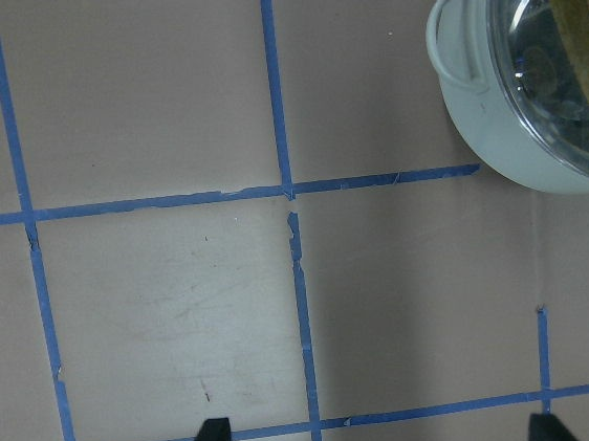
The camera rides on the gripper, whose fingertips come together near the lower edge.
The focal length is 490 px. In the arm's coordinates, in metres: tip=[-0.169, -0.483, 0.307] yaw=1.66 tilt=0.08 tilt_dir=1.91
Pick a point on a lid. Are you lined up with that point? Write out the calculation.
Lid: pixel (583, 65)
Where the gripper would land: (329, 283)
Error right in the image ~ 0.221 m
Error up in the image ~ 0.190 m
Image right, in the arm's axes = (cos(yaw), sin(yaw)) = (cos(1.66), sin(1.66)) = (-0.089, 0.996)
Image up, in the arm's axes = (-sin(yaw), cos(yaw)) = (-0.996, -0.089)
Move = error right * image right + error up * image up = 0.221 * (-0.089, 0.996) + 0.190 * (-0.996, -0.089) = (-0.209, 0.203) m
New position = tip + move = (-0.169, -0.483) + (-0.209, 0.203) = (-0.378, -0.280) m
Length of the move = sqrt((-0.209)**2 + 0.203**2) = 0.291 m
Lined up (within 0.02 m)? 0.291 >= 0.02, so no
